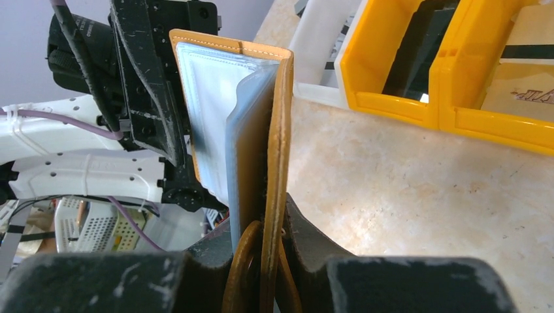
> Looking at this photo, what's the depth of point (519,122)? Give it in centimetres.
22.6 centimetres
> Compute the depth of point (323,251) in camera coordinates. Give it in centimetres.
7.4 centimetres
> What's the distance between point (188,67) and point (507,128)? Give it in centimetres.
25.6 centimetres
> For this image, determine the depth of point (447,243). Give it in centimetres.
27.8 centimetres
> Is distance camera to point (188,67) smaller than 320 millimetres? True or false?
True
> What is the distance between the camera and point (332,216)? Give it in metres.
0.388 metres
